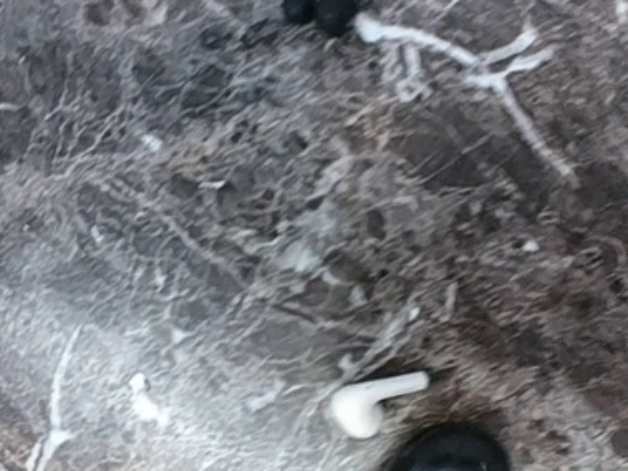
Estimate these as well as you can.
Compute the norm of the vector from the surface at (246, 216) to the surface at (43, 378). I need it in m. Just the number.
0.107
Distance, the surface at (410, 85) to the surface at (433, 55), in m? Just the number.
0.014
How far does the camera sit from the surface at (43, 378), in m? Just the number.
0.206
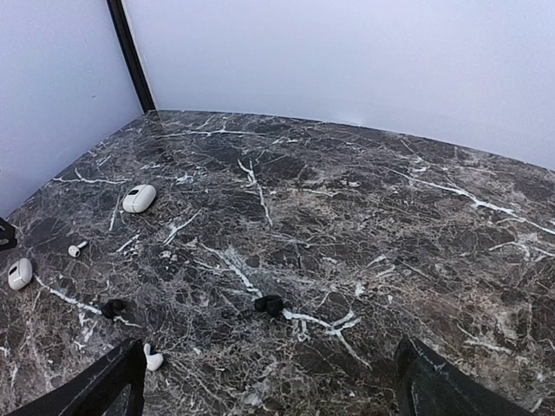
Compute the norm of the vector from the surface at (271, 363) to the surface at (63, 185). I need it in m. Just the number.
0.584
Distance, the surface at (393, 219) to the surface at (181, 31), in m? Just the number.
0.626
How far does the camera sit from the surface at (222, 334), in m? Just the number.
0.252
